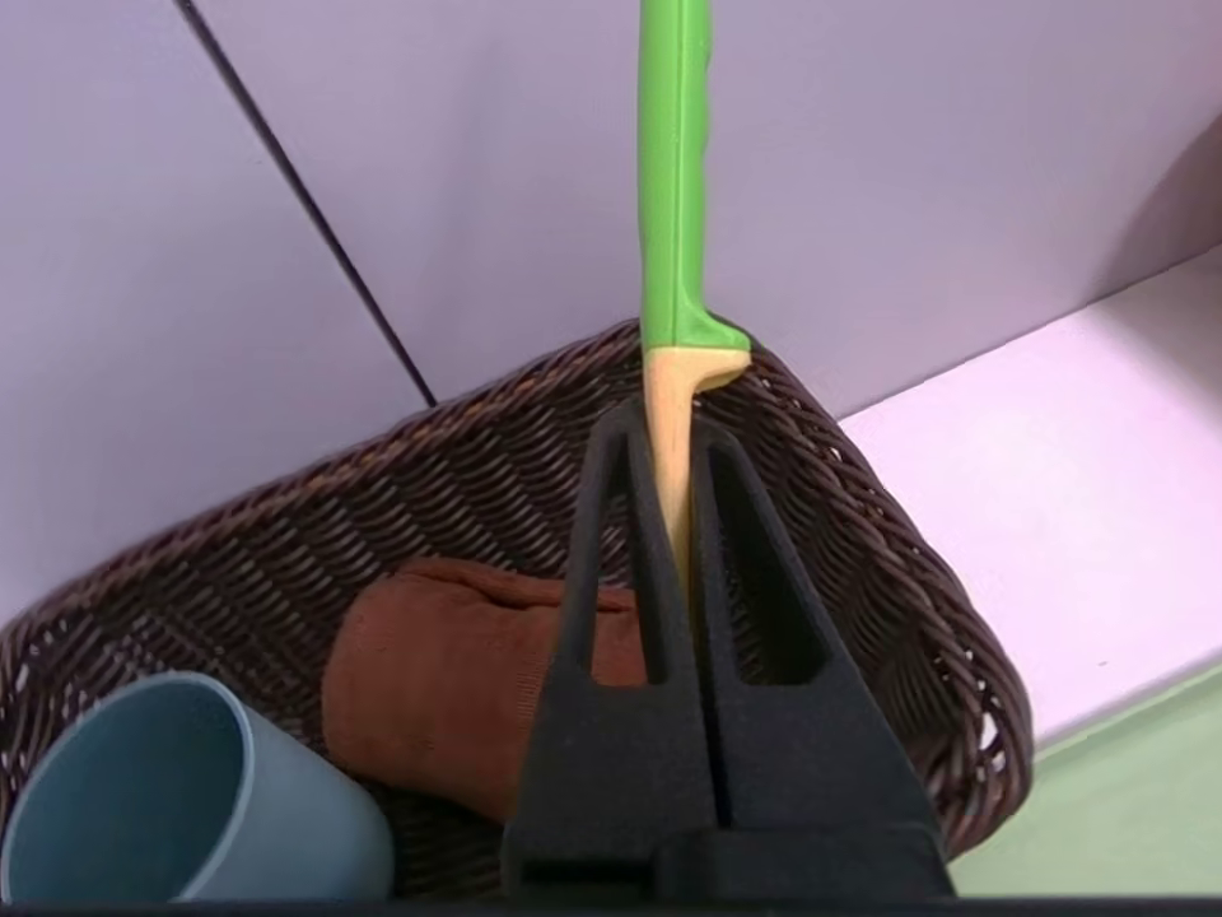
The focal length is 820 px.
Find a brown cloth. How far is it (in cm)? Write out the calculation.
Pixel: (442, 651)
Edge pixels: (406, 788), (463, 561)
Span in the image = √((463 - 406)² + (788 - 561)²) = 234 px
Real span ≈ 8.2 cm
Distance = focal length · real span / span in the image = 820 · 8.2 / 234 = 28.7 cm
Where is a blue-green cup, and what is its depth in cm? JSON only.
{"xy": [182, 806], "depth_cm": 26.9}
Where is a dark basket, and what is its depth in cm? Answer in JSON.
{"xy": [222, 603], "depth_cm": 31.8}
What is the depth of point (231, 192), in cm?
23.1
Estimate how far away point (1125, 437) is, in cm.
34.4
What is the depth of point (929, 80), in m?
0.282
